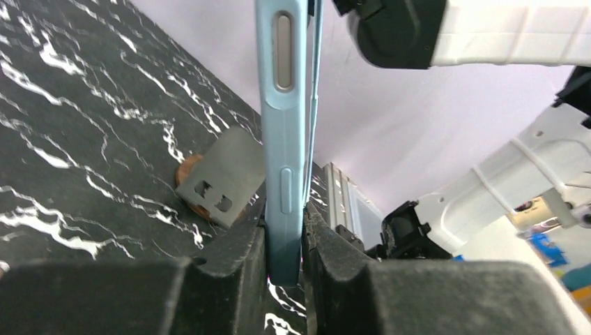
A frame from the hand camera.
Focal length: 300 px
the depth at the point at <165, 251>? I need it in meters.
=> 0.268 m
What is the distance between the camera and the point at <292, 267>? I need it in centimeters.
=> 11.0 cm
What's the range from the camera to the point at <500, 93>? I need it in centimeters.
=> 58.3 cm
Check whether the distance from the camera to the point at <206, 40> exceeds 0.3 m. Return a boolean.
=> True
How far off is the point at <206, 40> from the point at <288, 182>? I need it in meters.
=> 0.531 m
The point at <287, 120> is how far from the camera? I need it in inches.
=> 3.5 in
